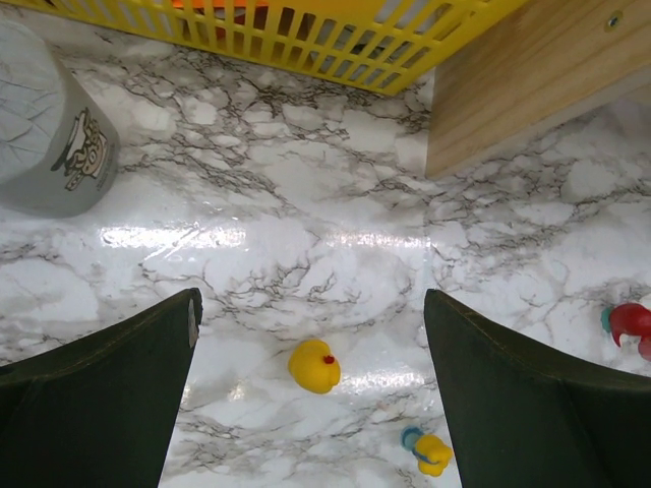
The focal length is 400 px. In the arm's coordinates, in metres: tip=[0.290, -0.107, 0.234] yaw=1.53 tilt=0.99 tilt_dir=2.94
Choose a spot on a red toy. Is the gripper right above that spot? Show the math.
Red toy: pixel (629, 319)
Spot straight below the gripper: (264, 293)
Offset right in the picture ≈ 0.368 m
Offset up in the picture ≈ -0.030 m
Picture right, in the arm's axes = (cos(yaw), sin(yaw)) = (cos(1.53), sin(1.53)) = (0.041, 0.999)
Picture up, in the arm's axes = (-sin(yaw), cos(yaw)) = (-0.999, 0.041)
Move = offset right × picture right + offset up × picture up = 0.368 × (0.041, 0.999) + (-0.030) × (-0.999, 0.041) = (0.045, 0.366) m
Goal = tip + move = (0.290, -0.107) + (0.045, 0.366) = (0.335, 0.259) m
Length of the move = √(0.045² + 0.366²) = 0.369 m
Lined up (within 0.02 m)? 0.369 ≥ 0.02, so no
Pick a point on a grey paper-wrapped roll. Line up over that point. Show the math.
Grey paper-wrapped roll: pixel (59, 142)
Spot straight below the gripper: (264, 293)
Offset right in the picture ≈ -0.132 m
Offset up in the picture ≈ 0.092 m
Picture right, in the arm's axes = (cos(yaw), sin(yaw)) = (cos(1.53), sin(1.53)) = (0.041, 0.999)
Picture up, in the arm's axes = (-sin(yaw), cos(yaw)) = (-0.999, 0.041)
Move = offset right × picture right + offset up × picture up = -0.132 × (0.041, 0.999) + 0.092 × (-0.999, 0.041) = (-0.097, -0.128) m
Goal = tip + move = (0.290, -0.107) + (-0.097, -0.128) = (0.193, -0.235) m
Length of the move = √((-0.097)² + (-0.128)²) = 0.161 m
Lined up to begin with (within 0.02 m)? 0.161 ≥ 0.02, so no
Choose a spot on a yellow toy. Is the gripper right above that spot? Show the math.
Yellow toy: pixel (312, 366)
Spot straight below the gripper: (264, 293)
Offset right in the picture ≈ 0.034 m
Offset up in the picture ≈ -0.058 m
Picture right, in the arm's axes = (cos(yaw), sin(yaw)) = (cos(1.53), sin(1.53)) = (0.041, 0.999)
Picture up, in the arm's axes = (-sin(yaw), cos(yaw)) = (-0.999, 0.041)
Move = offset right × picture right + offset up × picture up = 0.034 × (0.041, 0.999) + (-0.058) × (-0.999, 0.041) = (0.059, 0.032) m
Goal = tip + move = (0.290, -0.107) + (0.059, 0.032) = (0.349, -0.075) m
Length of the move = √(0.059² + 0.032²) = 0.067 m
Lined up (within 0.02 m)? 0.067 ≥ 0.02, so no
